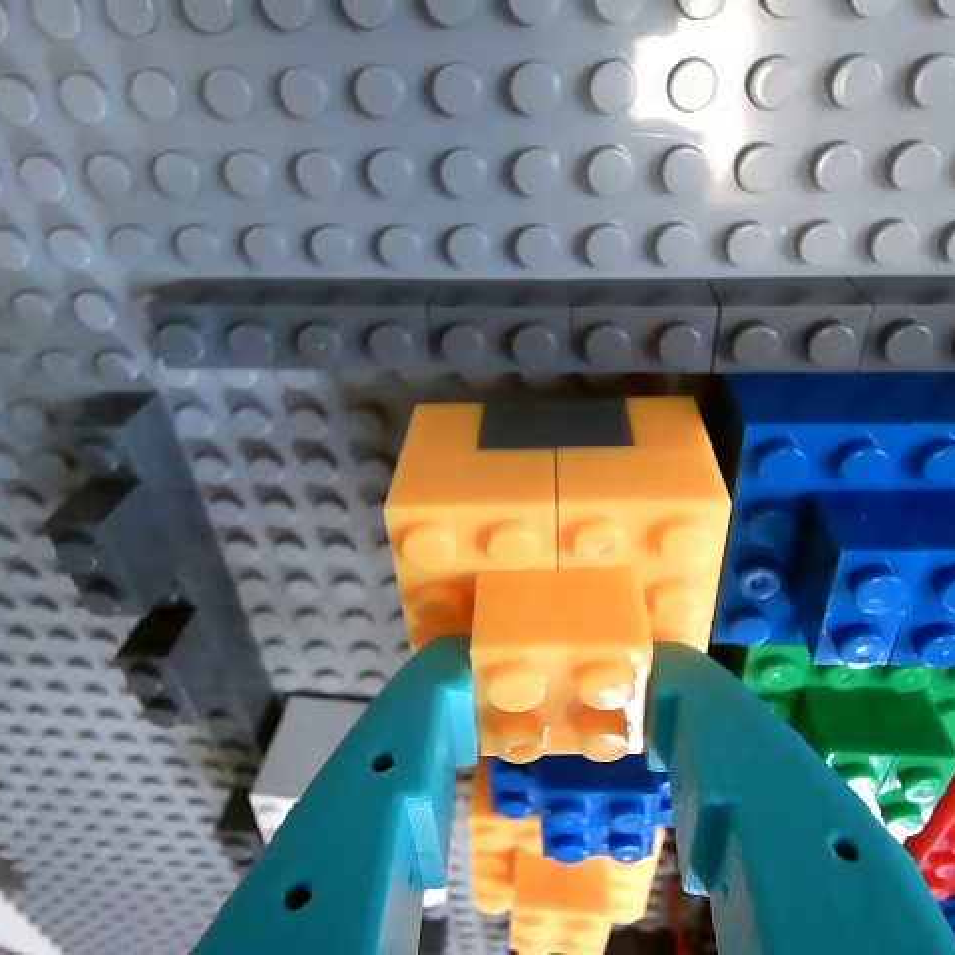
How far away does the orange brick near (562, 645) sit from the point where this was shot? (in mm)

The orange brick near (562, 645) is at a depth of 69 mm.

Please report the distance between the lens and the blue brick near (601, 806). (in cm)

In this image, the depth of the blue brick near (601, 806) is roughly 9.9 cm.

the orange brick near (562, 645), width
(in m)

In reality, the orange brick near (562, 645) is 0.017 m wide.

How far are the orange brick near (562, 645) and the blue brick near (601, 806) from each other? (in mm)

Going straight from the orange brick near (562, 645) to the blue brick near (601, 806) covers 40 mm.

